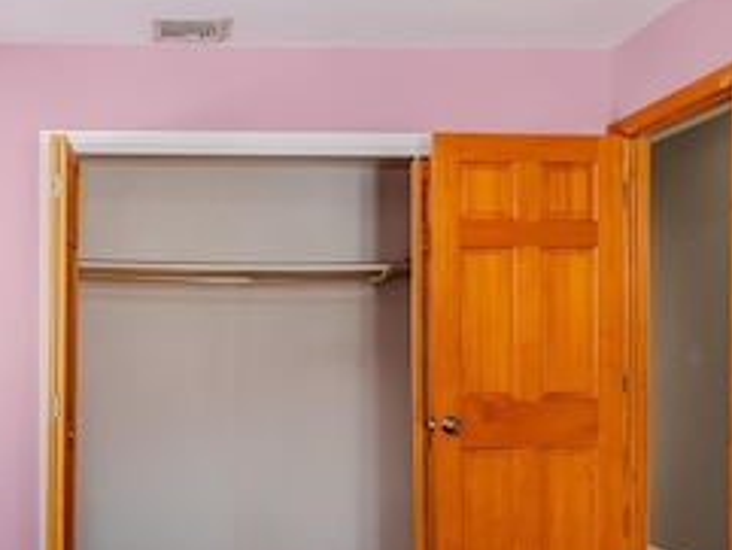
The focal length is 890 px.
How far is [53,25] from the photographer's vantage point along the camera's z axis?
341 cm

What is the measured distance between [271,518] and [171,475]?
530 mm

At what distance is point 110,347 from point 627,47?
2.61m

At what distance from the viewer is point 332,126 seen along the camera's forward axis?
3.85 meters

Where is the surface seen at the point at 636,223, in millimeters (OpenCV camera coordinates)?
(1056, -189, 3882)

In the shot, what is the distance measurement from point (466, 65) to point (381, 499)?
6.65 ft

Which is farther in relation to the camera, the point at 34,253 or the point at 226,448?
the point at 226,448

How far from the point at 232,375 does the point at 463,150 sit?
1508 mm

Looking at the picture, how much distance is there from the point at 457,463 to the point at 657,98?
159 centimetres

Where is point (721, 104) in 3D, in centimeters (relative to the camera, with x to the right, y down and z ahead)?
(121, -58, 347)

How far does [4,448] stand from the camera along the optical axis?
11.3 ft

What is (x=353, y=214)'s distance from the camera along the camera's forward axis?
14.5ft

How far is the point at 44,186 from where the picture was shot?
11.1ft

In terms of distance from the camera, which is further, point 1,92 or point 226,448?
point 226,448

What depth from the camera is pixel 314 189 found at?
4.38 metres

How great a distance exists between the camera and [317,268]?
4185 millimetres

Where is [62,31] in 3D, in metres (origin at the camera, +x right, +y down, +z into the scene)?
(-1.22, -0.97, 3.48)

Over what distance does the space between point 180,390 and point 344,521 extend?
1.02m

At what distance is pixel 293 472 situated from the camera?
4.26m

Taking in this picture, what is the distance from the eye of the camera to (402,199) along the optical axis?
4474mm
